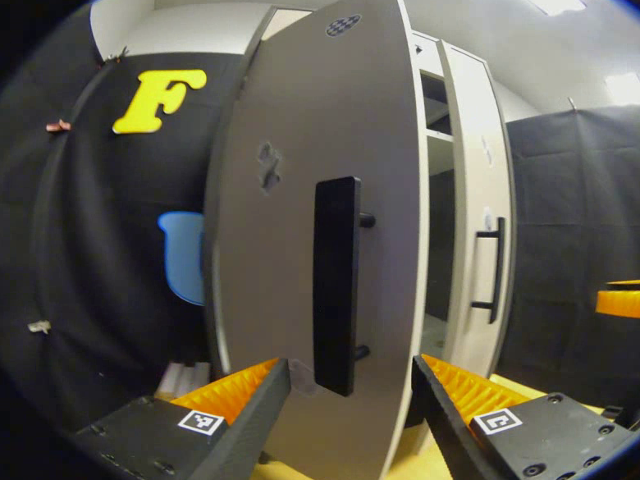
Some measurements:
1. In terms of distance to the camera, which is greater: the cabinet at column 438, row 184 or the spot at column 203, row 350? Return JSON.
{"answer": "spot at column 203, row 350"}
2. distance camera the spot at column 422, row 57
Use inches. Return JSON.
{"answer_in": 15.2}
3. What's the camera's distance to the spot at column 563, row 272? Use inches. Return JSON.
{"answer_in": 28.1}
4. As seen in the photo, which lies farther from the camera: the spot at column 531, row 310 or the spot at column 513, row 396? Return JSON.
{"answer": "spot at column 531, row 310"}
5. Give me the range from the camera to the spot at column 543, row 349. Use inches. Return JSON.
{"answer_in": 28.8}
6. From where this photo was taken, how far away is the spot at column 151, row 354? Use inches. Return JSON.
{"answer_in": 27.4}
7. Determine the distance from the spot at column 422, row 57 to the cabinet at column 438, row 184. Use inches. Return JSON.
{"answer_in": 15.0}
